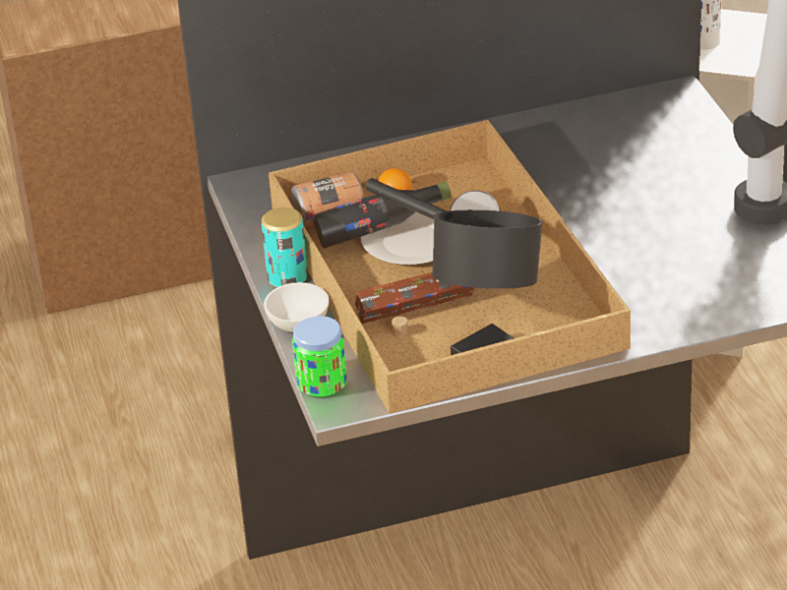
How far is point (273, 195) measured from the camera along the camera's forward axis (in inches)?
157.04

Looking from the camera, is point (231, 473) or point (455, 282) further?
point (231, 473)

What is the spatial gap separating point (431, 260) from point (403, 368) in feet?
1.179

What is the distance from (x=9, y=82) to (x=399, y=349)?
64.17 inches

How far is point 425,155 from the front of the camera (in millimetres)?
4070

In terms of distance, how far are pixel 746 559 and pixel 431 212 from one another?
124.5 cm

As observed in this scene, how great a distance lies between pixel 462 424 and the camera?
4624 mm

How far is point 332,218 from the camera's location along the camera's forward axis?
152.46 inches

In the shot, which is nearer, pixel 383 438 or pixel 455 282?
pixel 455 282

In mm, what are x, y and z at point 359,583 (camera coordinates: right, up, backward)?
(-66, -565, -4594)

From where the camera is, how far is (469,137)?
13.386ft

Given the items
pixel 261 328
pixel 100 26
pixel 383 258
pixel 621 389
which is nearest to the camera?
pixel 383 258

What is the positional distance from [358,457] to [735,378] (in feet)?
3.041

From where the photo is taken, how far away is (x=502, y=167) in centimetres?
404.9

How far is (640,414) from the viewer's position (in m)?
4.748

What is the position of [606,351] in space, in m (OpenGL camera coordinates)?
(0.331, -0.088, -3.651)

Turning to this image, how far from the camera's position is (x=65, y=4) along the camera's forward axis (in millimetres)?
5123
